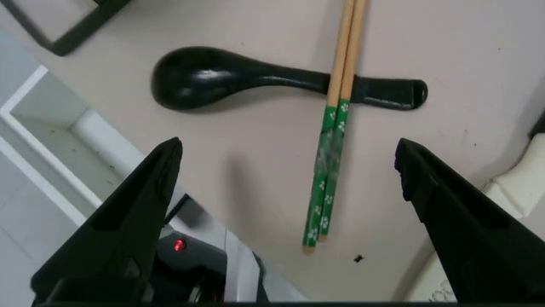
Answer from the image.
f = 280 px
For this image, determine the depth of the white knife-like utensil located at (x=519, y=184). Round it.
=> 15 centimetres.
Compute the depth of the black spoon located at (x=255, y=78) in camera coordinates. Round it.
=> 16 centimetres.
Tell me the distance from the camera to the point at (x=484, y=228). Round it.
=> 7 centimetres.
What's the depth to the point at (x=14, y=227)? Round it.
=> 102 centimetres.
